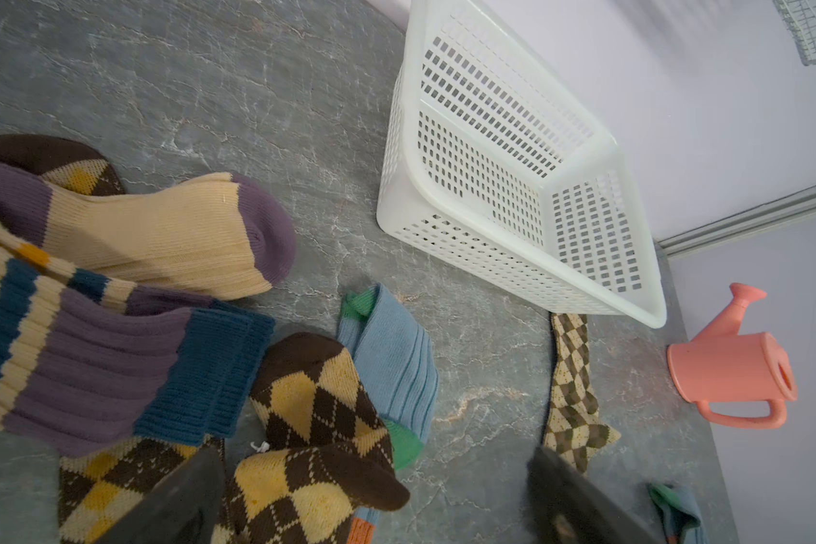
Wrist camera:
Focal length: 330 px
Are my fingertips within 0.048 metres of the sock at pixel 297,490? (Y/N)
N.

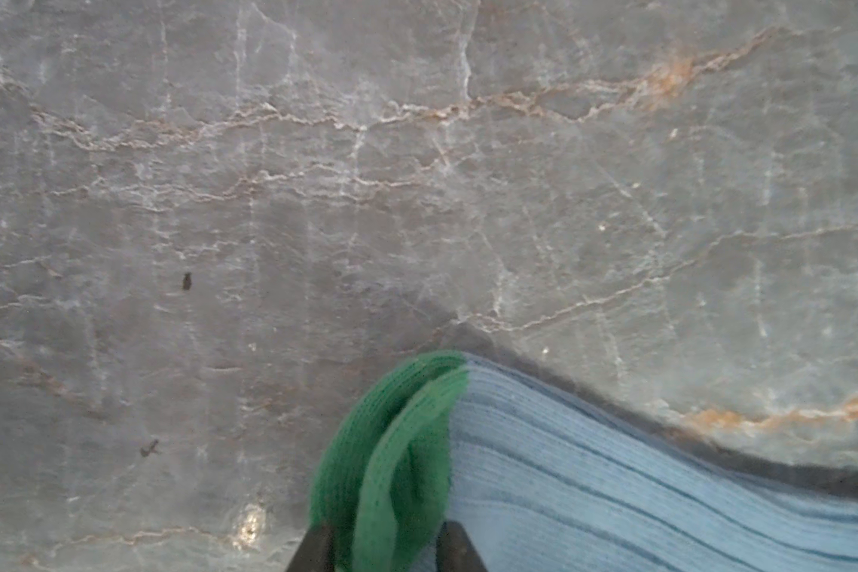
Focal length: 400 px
Are my fingertips within 0.17 metres of the sock at pixel 668,568? (Y/N)
Y.

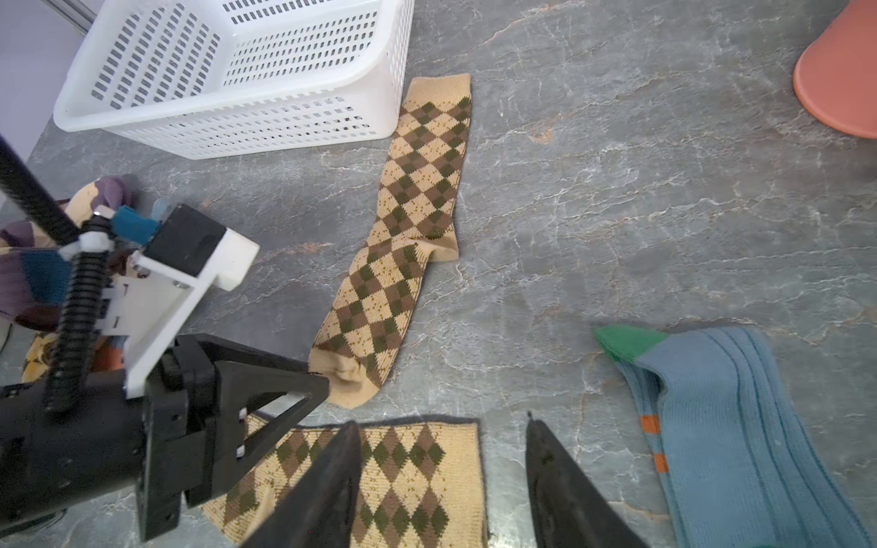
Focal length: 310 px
Are my fingertips within 0.23 metres of the tan-brown argyle sock at pixel 361,335? (Y/N)
Y.

